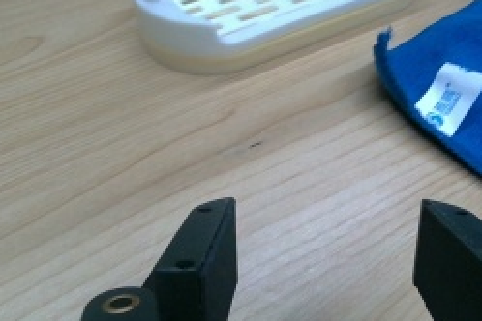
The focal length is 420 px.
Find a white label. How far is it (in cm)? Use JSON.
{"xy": [453, 97], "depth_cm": 18.1}
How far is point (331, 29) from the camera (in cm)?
21.6
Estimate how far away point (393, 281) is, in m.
0.14
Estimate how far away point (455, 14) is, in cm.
23.4
